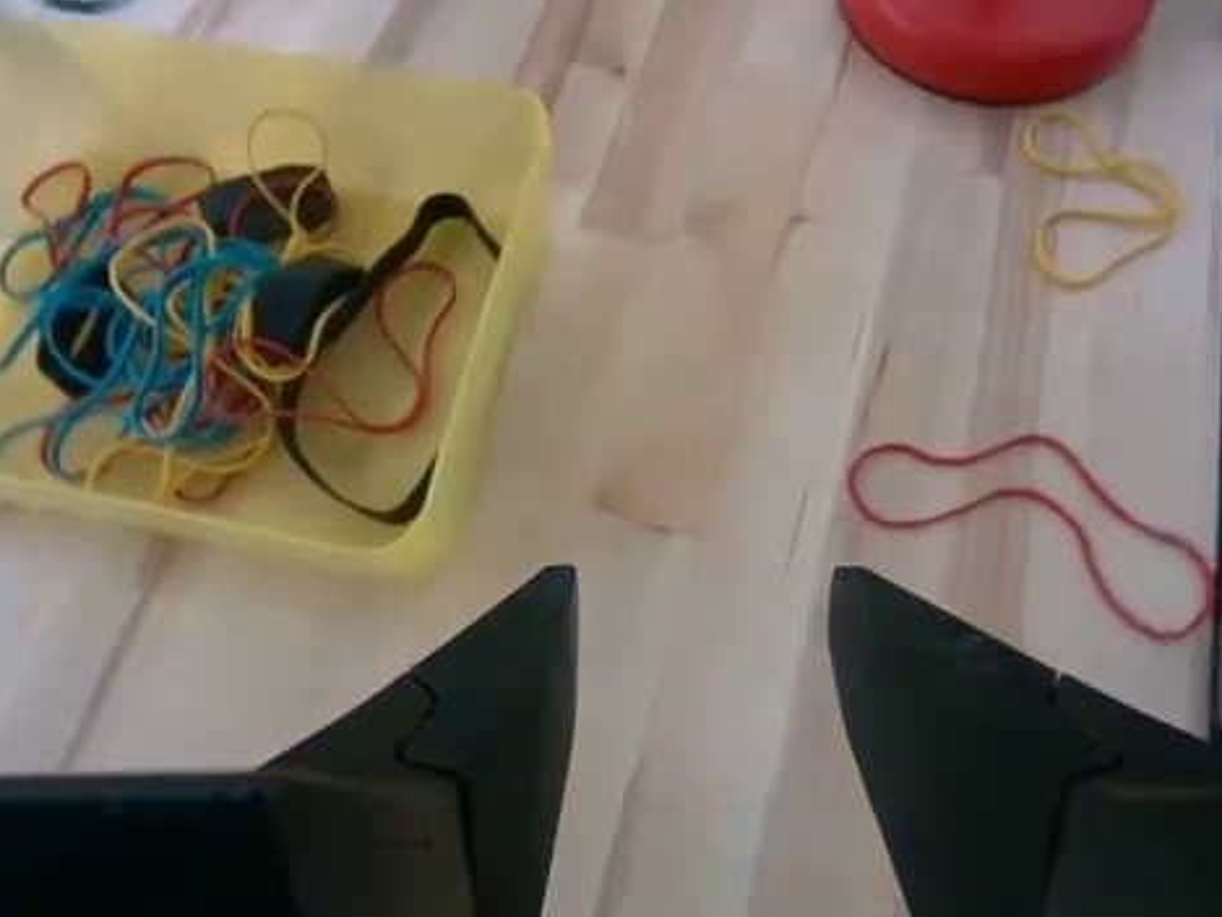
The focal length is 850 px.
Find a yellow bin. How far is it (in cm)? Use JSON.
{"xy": [24, 95], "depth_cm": 38.0}
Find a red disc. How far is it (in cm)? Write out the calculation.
Location: (996, 40)
Edge pixels: (863, 41), (1132, 41)
Span in the image = 1132 − 863 = 269 px
True span ≈ 12.3 cm
Distance = focal length × true span ÷ span in the image = 850 × 12.3 ÷ 269 = 38.9 cm
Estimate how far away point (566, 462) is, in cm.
32.9
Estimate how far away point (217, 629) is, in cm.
30.4
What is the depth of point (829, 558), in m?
0.315
